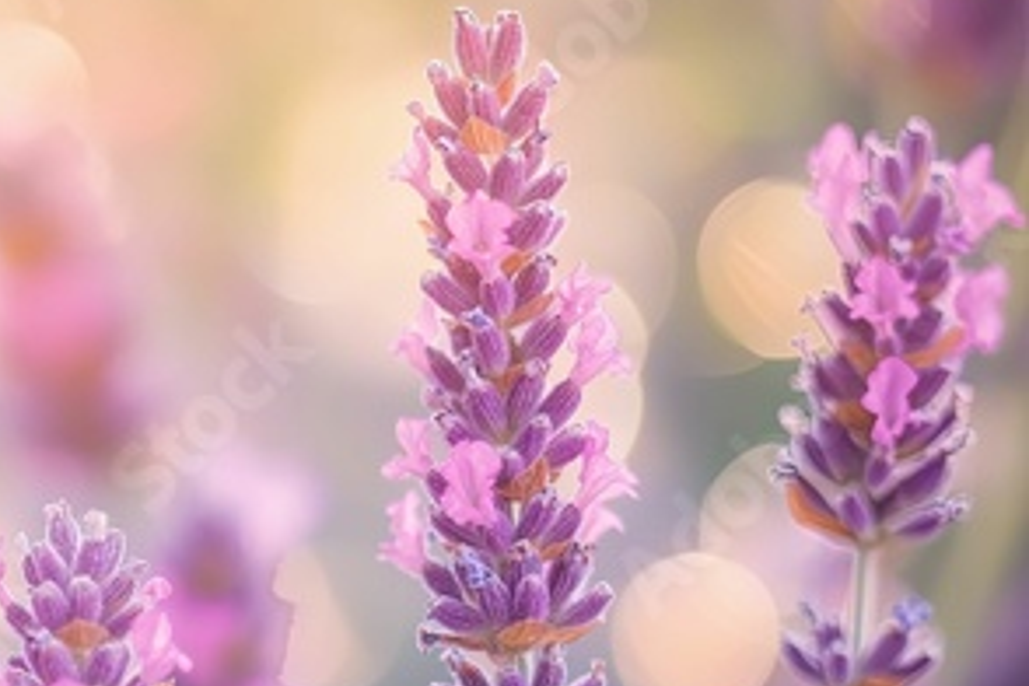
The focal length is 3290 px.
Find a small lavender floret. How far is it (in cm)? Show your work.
Position in the image: (876, 656)
Edge pixels: (789, 659), (936, 645)
Size in pixels = sqrt((936 - 789)^2 + (659 - 645)^2) = 148 px
True size: about 1.2 cm
Depth = focal length * true size / size in pixels = 3290 * 1.2 / 148 = 26.7 cm
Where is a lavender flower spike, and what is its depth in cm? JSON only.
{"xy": [498, 404], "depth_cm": 26.2}
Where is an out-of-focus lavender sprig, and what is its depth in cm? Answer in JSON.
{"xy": [239, 670], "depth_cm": 32.1}
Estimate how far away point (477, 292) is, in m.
0.263
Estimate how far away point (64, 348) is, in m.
0.381
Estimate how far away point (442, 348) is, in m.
0.268
